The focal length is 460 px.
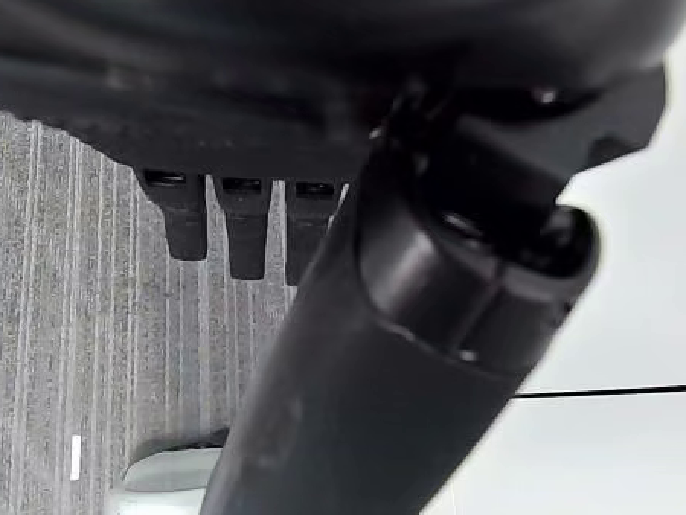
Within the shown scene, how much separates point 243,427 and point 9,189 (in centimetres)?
66.6

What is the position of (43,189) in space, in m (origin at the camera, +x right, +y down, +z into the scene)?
(-0.391, -0.088, 0.586)

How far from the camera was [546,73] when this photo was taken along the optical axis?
0.167 ft

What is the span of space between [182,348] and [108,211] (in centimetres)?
20.8

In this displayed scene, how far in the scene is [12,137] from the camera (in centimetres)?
59.2

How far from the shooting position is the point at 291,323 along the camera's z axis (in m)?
0.060

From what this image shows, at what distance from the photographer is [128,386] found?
0.555 meters

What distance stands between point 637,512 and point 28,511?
0.598m

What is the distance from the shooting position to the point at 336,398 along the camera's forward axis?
0.182ft

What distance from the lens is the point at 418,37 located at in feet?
0.159

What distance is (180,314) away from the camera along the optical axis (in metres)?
0.594

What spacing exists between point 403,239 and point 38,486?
0.639 m

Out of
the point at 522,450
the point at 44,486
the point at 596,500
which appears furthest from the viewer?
the point at 44,486

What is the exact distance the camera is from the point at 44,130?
60.5cm

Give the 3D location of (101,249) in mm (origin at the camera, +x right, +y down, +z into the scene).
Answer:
(-316, -11, 586)

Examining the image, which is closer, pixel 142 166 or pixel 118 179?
pixel 142 166

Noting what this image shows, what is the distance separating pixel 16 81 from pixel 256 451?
55 millimetres

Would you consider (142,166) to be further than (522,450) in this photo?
No

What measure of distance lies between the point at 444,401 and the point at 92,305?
611 mm

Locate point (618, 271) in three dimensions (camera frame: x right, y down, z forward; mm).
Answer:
(181, 10, 315)

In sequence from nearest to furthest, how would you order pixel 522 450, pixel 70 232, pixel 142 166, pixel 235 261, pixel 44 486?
pixel 142 166 → pixel 235 261 → pixel 522 450 → pixel 44 486 → pixel 70 232

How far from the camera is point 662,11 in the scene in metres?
0.048

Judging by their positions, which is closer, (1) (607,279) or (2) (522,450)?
(1) (607,279)
